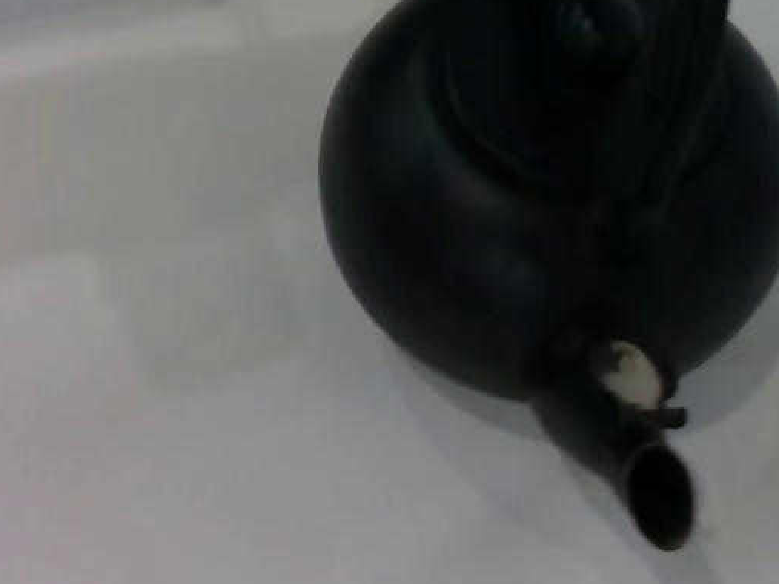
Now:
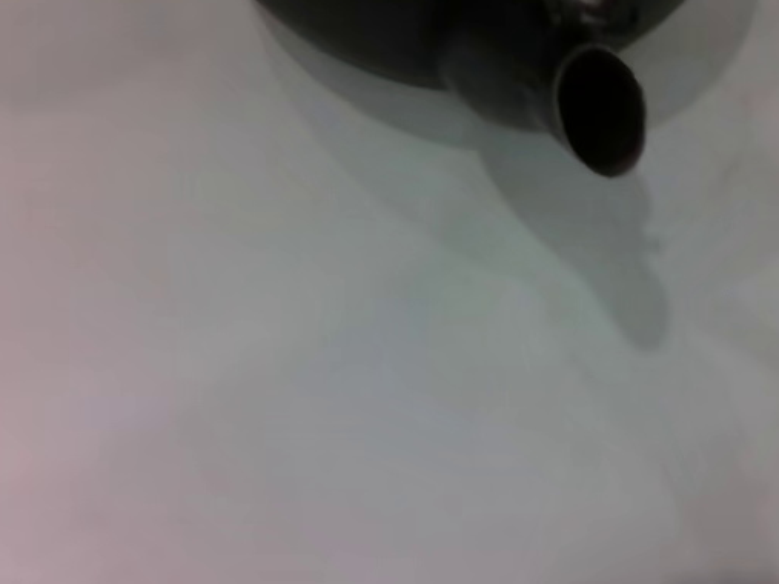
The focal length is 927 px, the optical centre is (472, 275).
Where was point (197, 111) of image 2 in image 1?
[327, 406]
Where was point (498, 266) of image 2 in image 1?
[570, 550]
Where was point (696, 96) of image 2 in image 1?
[742, 397]
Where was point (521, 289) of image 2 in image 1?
[589, 572]
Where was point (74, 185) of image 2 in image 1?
[227, 469]
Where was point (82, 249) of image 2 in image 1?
[230, 526]
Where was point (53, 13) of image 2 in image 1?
[219, 322]
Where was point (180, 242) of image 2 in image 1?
[308, 521]
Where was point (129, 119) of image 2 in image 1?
[273, 412]
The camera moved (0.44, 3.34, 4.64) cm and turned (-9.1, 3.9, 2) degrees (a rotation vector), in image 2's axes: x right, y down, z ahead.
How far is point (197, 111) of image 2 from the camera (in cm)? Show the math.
In image 1: (327, 406)
Lens distortion: small
Without the rotation = (327, 406) rotated by (9.1, -3.9, -2) degrees = (265, 265)
Disparity in y = 265 - 111 = 154 px
Pixels from centre = 265 - 275 = -10 px
Depth = (focal length * move down - pixels from centre * move ahead) / disparity = (927 * 3.34 - (-10) * 4.64) / 154 = (3096.18 - (-46.4)) / 154 = 3142.58 / 154 = 20.4 cm
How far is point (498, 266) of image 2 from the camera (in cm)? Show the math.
In image 1: (570, 550)
Lens distortion: small
Without the rotation = (570, 550) rotated by (9.1, -3.9, -2) degrees = (511, 392)
Disparity in y = 392 - 266 = 126 px
Pixels from centre = 392 - 275 = 117 px
Depth = (focal length * move down - pixels from centre * move ahead) / disparity = (927 * 3.34 - 117 * 4.64) / 126 = (3096.18 - 542.88) / 126 = 2553.3 / 126 = 20.3 cm
